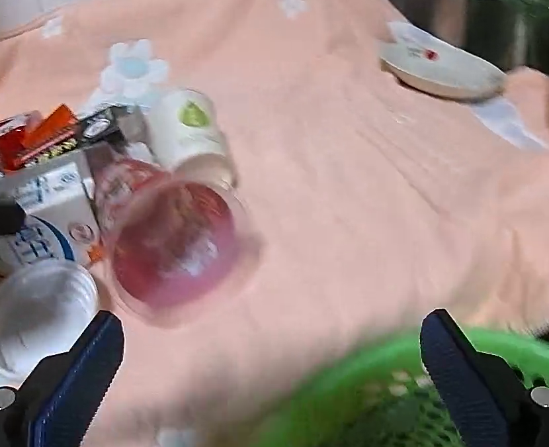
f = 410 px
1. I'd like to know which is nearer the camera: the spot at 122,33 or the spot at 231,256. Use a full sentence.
Between the spot at 122,33 and the spot at 231,256, the one closer to the camera is the spot at 231,256.
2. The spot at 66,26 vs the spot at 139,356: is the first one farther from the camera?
yes
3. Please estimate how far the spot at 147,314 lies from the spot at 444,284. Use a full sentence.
As the crow flies, the spot at 147,314 to the spot at 444,284 is 192 millimetres.
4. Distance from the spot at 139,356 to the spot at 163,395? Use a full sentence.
In the real scene, the spot at 163,395 and the spot at 139,356 are separated by 28 millimetres, point to point.
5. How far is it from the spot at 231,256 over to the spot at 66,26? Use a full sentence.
The spot at 231,256 and the spot at 66,26 sit about 462 millimetres from each other.
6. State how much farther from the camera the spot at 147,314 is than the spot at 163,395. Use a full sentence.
The range offset of the spot at 147,314 beyond the spot at 163,395 is 36 millimetres.
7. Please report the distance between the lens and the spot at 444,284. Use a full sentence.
Measured from the camera, the spot at 444,284 is 250 millimetres away.
